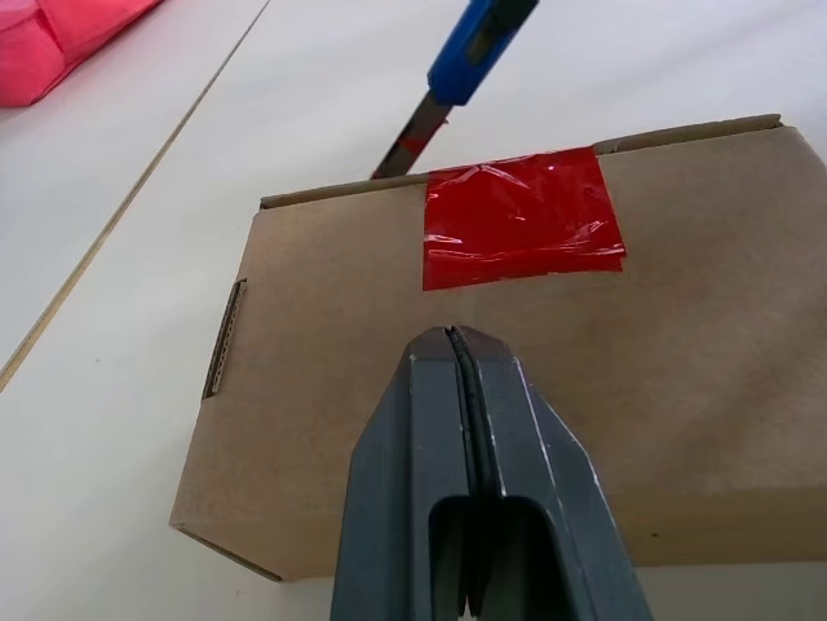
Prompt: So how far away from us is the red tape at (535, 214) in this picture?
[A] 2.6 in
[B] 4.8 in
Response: B

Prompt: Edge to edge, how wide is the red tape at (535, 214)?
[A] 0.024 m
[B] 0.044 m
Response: B

